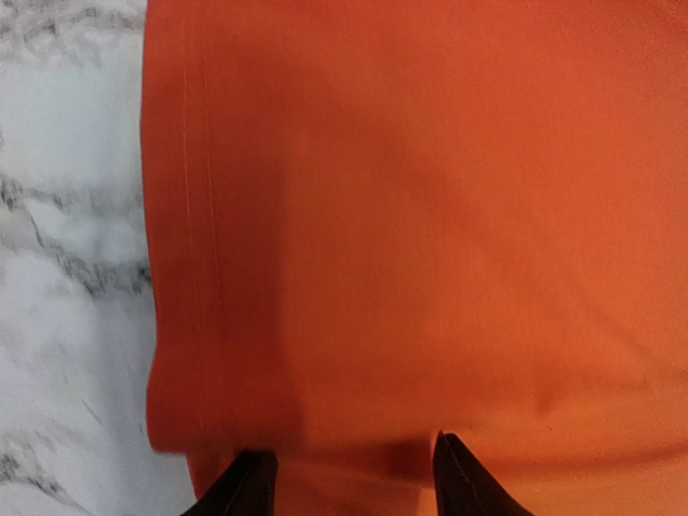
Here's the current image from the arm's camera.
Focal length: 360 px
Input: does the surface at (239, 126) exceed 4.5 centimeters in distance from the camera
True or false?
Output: true
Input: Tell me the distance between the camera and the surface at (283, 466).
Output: approximately 9.3 centimeters
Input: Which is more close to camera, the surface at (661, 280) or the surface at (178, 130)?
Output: the surface at (178, 130)
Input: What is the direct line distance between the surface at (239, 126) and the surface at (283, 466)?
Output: approximately 9.4 centimeters
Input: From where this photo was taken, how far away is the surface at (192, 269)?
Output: approximately 8.7 centimeters
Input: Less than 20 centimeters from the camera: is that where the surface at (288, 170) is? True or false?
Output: true
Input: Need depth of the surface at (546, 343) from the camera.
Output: approximately 10.2 centimeters
